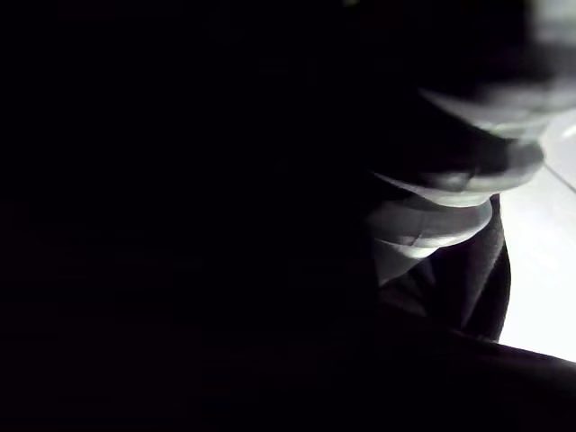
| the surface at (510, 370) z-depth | 5 cm. |
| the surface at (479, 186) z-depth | 6 cm. |
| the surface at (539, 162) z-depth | 6 cm. |
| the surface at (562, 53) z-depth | 5 cm. |
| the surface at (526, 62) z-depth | 5 cm. |
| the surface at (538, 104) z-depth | 5 cm. |
